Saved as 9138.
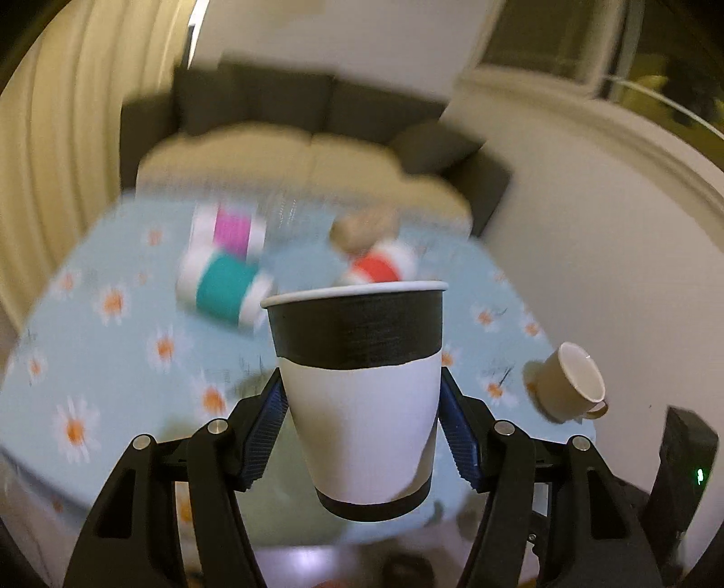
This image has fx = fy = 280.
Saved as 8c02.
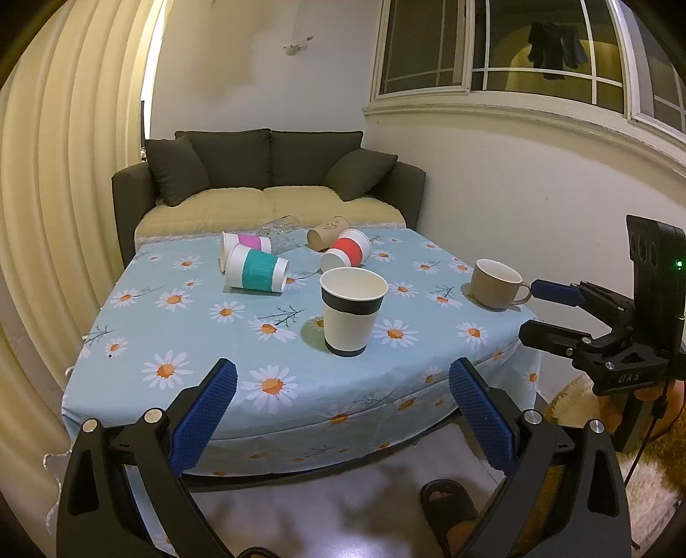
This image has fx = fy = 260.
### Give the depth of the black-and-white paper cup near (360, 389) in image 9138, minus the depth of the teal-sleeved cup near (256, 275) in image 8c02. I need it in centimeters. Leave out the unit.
-30.7

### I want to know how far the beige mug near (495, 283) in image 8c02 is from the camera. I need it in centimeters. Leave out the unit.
41.1

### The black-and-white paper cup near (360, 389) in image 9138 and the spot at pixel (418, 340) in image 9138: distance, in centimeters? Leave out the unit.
2.3

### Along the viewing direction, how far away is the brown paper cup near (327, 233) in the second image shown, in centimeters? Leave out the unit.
56.5

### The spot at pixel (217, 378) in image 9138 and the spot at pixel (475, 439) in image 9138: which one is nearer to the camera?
spot at pixel (475, 439) in image 9138

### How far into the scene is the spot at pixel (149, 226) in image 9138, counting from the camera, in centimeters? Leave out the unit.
33.9

